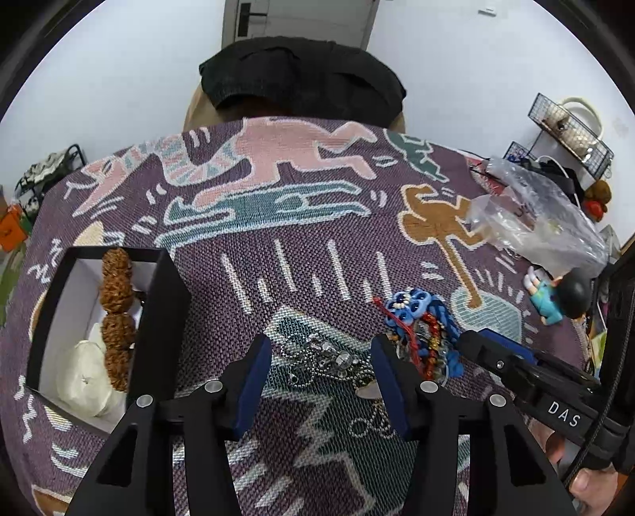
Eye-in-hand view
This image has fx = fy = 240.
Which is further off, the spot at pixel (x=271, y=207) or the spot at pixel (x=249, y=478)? spot at pixel (x=271, y=207)
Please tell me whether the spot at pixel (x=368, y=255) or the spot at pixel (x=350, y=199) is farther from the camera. spot at pixel (x=350, y=199)
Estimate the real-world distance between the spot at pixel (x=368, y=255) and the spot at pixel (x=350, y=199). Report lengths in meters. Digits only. 0.079
